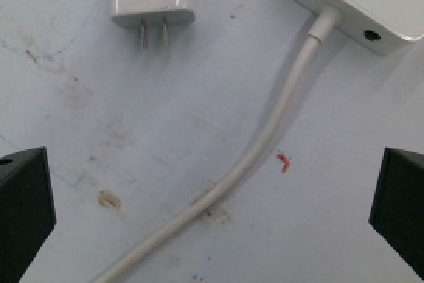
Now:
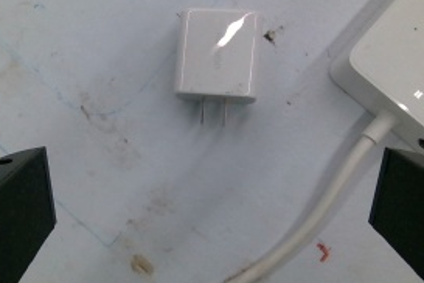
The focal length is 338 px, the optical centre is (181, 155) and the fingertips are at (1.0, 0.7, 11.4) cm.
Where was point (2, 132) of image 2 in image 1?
out of view
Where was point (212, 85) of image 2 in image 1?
[145, 3]
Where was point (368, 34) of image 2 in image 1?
out of view
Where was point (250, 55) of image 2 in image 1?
out of view
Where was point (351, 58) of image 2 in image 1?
out of view
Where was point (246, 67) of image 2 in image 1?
out of view
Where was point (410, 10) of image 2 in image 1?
out of view
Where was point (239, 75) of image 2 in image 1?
out of view
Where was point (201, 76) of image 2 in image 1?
out of view
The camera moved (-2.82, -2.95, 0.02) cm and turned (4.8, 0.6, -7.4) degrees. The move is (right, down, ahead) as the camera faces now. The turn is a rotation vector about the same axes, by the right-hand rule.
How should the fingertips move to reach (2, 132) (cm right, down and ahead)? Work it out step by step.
Match in image 1: out of view, so can't triangulate
Estimated depth ≈ 22.6 cm
Right of the camera = (x - centre x) * depth / focal length = (2 - 181) * 22.6 / 338 = -12.0 cm
Down from the camera = (y - centre y) * depth / focal length = (132 - 155) * 22.6 / 338 = -1.5 cm
From the fingertips = (right, down, depth) - fingertips = (-12.0, -1.5, 22.6) - (1.0, 0.7, 11.4) = (-13.0, -2.2, 11.2) cm
Would the fingertips close on that exact spot? no
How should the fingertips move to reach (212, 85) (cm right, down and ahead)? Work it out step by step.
Match in image 1: (145, 3)
Lens distortion: small
Corrected for the turn = (145, 3) rotated by (-4.8, -0.6, 7.4) degrees = (160, 32)
Shift in y = 32 - 85 = -53 px
Pixels from centre = 32 - 155 = -123 px
Depth = (focal length * move down - pixels from centre * move ahead) / shift = (338 * (-2.95) - (-123) * 0.02) / (-53) = (-997.1 - (-2.46)) / (-53) = -994.64 / (-53) = 18.8 cm
Right of the camera = (x - centre x) * depth / focal length = (212 - 181) * 18.8 / 338 = 1.7 cm
Down from the camera = (y - centre y) * depth / focal length = (85 - 155) * 18.8 / 338 = -3.9 cm
From the fingertips = (right, down, depth) - fingertips = (1.7, -3.9, 18.8) - (1.0, 0.7, 11.4) = (0.7, -4.6, 7.4) cm
Would the fingertips close on that exact spot? no
